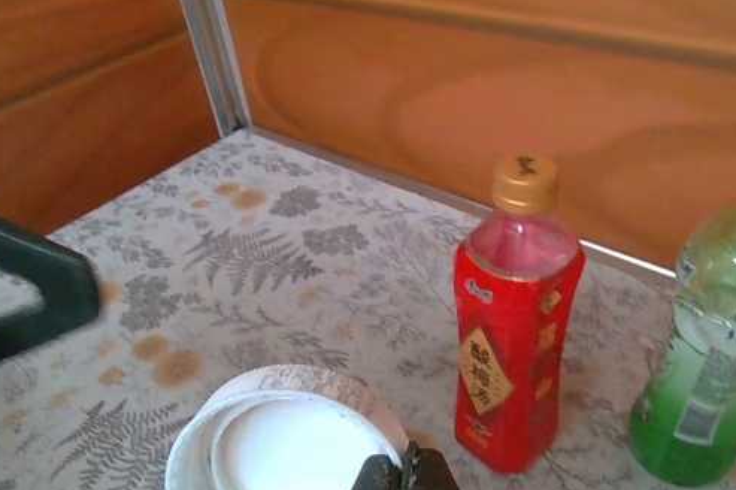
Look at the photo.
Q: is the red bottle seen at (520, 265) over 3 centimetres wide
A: Yes.
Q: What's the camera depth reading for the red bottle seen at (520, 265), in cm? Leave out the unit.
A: 28.2
